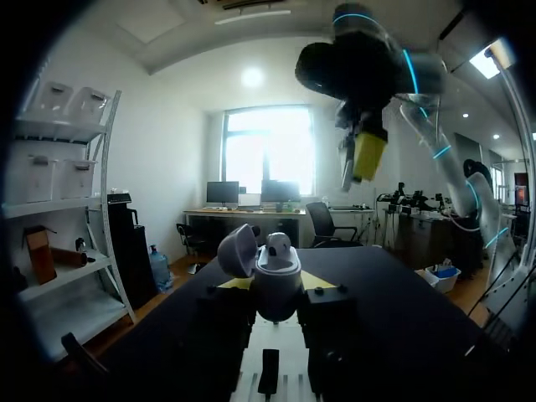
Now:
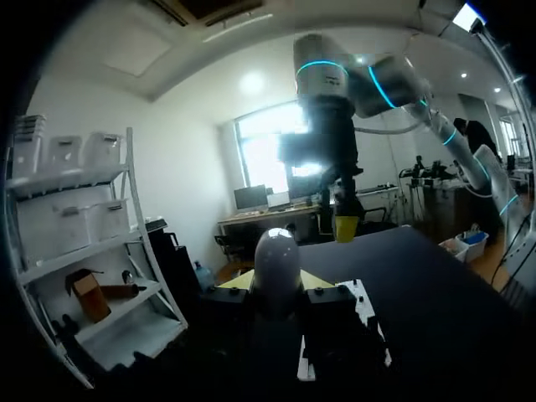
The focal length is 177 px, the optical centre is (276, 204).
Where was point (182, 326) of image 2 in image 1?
[126, 309]
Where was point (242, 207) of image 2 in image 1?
[211, 200]
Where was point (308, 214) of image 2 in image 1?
[276, 220]
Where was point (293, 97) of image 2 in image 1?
[288, 102]
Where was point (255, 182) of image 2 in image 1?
[230, 179]
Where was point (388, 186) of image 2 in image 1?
[363, 207]
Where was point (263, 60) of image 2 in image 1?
[268, 57]
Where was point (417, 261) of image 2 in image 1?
[387, 285]
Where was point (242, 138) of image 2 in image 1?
[228, 132]
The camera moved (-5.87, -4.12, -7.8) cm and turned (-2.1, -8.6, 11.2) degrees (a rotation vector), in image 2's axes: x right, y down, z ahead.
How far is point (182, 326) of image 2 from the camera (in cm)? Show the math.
In image 1: (126, 309)
Lens distortion: too large to triangulate
Estimated depth ≈ 105.3 cm
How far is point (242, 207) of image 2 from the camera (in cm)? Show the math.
In image 1: (211, 200)
Lens distortion: small
With the camera's turn undone = (211, 200) rotated by (2.1, 8.6, -11.2) degrees = (239, 203)
Parallax in y = 203 - 207 = -4 px, too small to triangulate
Estimated depth ≈ 286.9 cm
